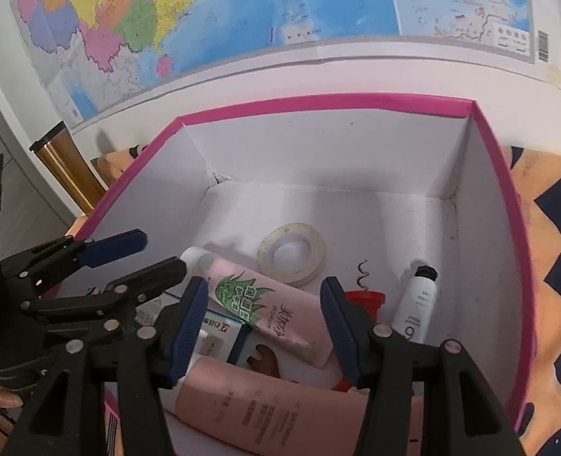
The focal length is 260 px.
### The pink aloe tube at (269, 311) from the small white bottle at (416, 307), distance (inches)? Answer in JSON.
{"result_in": 3.9}

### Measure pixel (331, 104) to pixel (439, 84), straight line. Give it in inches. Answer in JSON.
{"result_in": 4.1}

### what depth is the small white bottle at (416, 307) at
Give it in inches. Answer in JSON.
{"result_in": 5.6}

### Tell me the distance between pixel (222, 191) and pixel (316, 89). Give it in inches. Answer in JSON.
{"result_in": 6.4}

